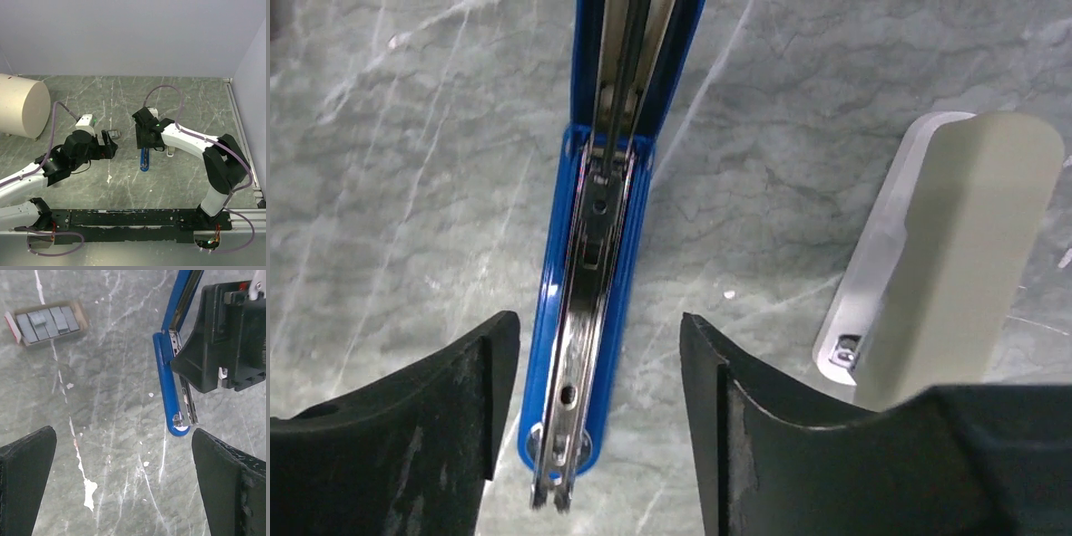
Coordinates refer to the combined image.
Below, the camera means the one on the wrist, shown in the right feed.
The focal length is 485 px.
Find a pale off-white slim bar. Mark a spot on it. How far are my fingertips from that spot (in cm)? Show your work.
Where the fingertips would meet: at (598, 327), depth ≈ 14.9 cm
Pale off-white slim bar: at (944, 262), depth ≈ 13.7 cm
Forward = object depth - fingertip depth = 13.7 - 14.9 = -1.2 cm
Right of the fingertips ≈ 9.9 cm
Down from the fingertips ≈ -1.9 cm
Distance = √(forward² + right² + down²) = √((-1.2)² + 9.9² + (-1.9)²) = 10.2 cm
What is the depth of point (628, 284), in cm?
17.8
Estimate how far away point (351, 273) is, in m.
0.19
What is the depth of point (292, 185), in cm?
17.7
